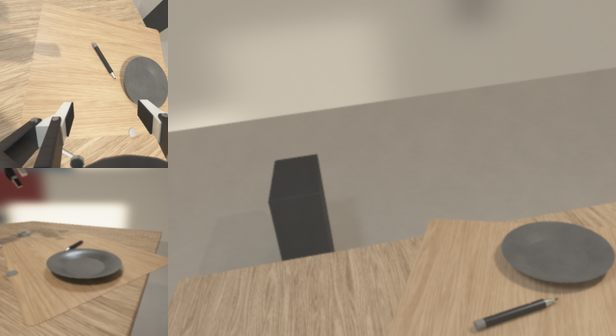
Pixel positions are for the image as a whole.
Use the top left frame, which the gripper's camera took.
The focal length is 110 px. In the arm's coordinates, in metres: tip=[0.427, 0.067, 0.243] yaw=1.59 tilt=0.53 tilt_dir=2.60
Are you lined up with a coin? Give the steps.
Coin: pixel (132, 132)
Going straight down, the gripper lands at: (75, 102)
Error right in the image ≈ 0.171 m
Error up in the image ≈ -0.092 m
Image right, in the arm's axes = (cos(yaw), sin(yaw)) = (cos(1.59), sin(1.59)) = (-0.019, 1.000)
Image up, in the arm's axes = (-sin(yaw), cos(yaw)) = (-1.000, -0.019)
Move = error right × image right + error up × image up = 0.171 × (-0.019, 1.000) + (-0.092) × (-1.000, -0.019) = (0.089, 0.173) m
New position = tip + move = (0.427, 0.067) + (0.089, 0.173) = (0.516, 0.240) m
Distance to move = √(0.089² + 0.173²) = 0.195 m
Lined up (within 0.02 m)? 0.195 ≥ 0.02, so no
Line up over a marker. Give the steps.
Marker: pixel (103, 59)
Going straight down, the gripper lands at: (75, 102)
Error right in the image ≈ 0.087 m
Error up in the image ≈ 0.129 m
Image right, in the arm's axes = (cos(yaw), sin(yaw)) = (cos(1.59), sin(1.59)) = (-0.019, 1.000)
Image up, in the arm's axes = (-sin(yaw), cos(yaw)) = (-1.000, -0.019)
Move = error right × image right + error up × image up = 0.087 × (-0.019, 1.000) + 0.129 × (-1.000, -0.019) = (-0.131, 0.085) m
New position = tip + move = (0.427, 0.067) + (-0.131, 0.085) = (0.296, 0.152) m
Distance to move = √((-0.131)² + 0.085²) = 0.156 m
Lined up before the move (within 0.02 m)? 0.156 ≥ 0.02, so no
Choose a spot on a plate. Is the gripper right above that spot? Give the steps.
Plate: pixel (146, 81)
Going straight down, the gripper lands at: (75, 102)
Error right in the image ≈ 0.251 m
Error up in the image ≈ 0.063 m
Image right, in the arm's axes = (cos(yaw), sin(yaw)) = (cos(1.59), sin(1.59)) = (-0.019, 1.000)
Image up, in the arm's axes = (-sin(yaw), cos(yaw)) = (-1.000, -0.019)
Move = error right × image right + error up × image up = 0.251 × (-0.019, 1.000) + 0.063 × (-1.000, -0.019) = (-0.068, 0.250) m
New position = tip + move = (0.427, 0.067) + (-0.068, 0.250) = (0.359, 0.317) m
Distance to move = √((-0.068)² + 0.250²) = 0.259 m
Lined up (within 0.02 m)? 0.259 ≥ 0.02, so no
